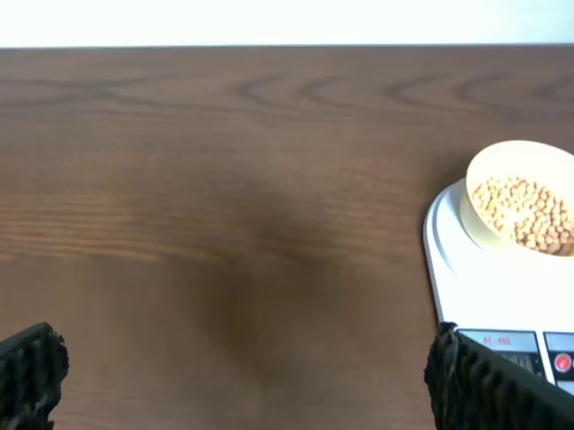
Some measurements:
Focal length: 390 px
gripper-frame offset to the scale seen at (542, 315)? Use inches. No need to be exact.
Right: 10 in; down: 6 in; forward: 7 in.
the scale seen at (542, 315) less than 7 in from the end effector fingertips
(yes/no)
No.
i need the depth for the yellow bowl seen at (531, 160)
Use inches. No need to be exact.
14 in.
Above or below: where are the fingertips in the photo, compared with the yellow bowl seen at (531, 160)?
Below.
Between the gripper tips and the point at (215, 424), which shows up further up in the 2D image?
The gripper tips.
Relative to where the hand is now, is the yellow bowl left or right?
Right.
